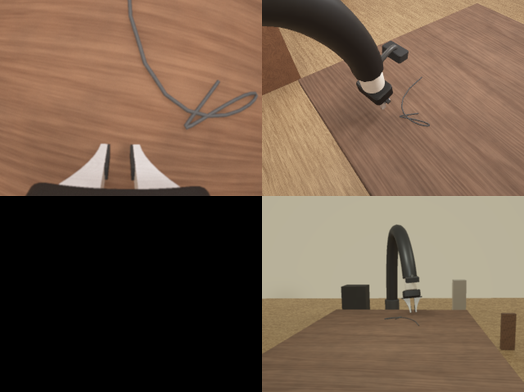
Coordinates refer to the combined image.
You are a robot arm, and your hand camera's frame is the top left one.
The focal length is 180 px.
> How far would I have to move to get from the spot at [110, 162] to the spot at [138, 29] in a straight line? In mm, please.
around 127 mm
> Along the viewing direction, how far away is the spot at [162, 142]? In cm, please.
around 16.6 cm
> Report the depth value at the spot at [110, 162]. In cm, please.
around 16.8 cm
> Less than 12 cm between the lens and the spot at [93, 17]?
no
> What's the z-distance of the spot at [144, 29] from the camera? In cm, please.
around 16.1 cm
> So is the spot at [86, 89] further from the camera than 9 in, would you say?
no
